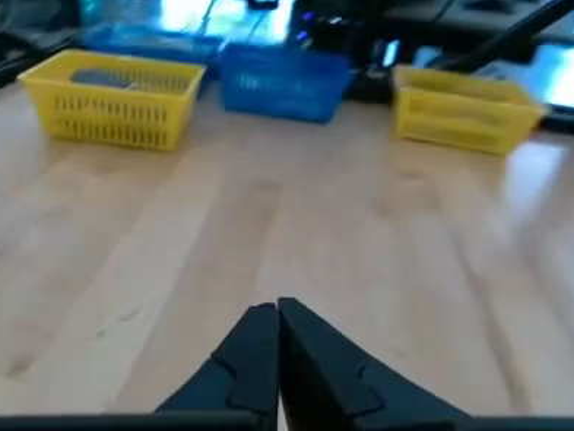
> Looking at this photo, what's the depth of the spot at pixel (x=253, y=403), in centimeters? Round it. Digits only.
6
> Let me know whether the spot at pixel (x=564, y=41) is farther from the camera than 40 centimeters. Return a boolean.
True
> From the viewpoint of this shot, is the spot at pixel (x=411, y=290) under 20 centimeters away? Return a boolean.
False
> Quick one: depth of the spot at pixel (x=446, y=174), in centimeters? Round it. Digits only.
49
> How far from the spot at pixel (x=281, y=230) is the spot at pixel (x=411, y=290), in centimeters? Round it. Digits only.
10
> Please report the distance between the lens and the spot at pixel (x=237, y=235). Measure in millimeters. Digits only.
337
